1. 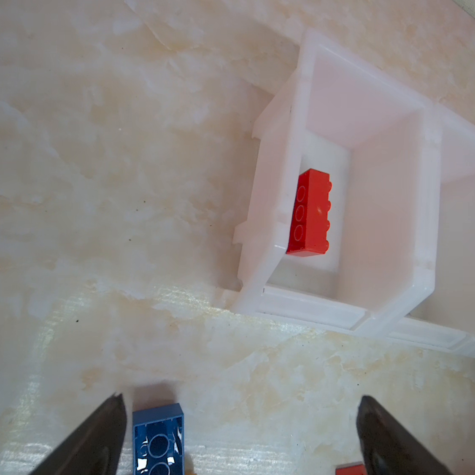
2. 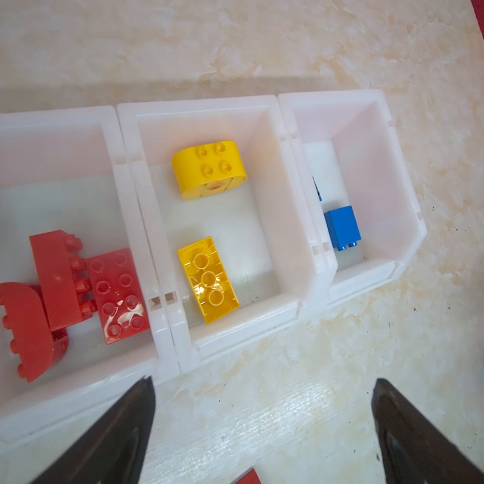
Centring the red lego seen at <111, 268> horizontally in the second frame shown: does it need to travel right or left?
right

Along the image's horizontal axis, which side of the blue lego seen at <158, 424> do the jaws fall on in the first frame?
right

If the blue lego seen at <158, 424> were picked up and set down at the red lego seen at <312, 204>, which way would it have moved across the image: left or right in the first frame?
right

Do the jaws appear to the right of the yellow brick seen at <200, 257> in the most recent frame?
yes

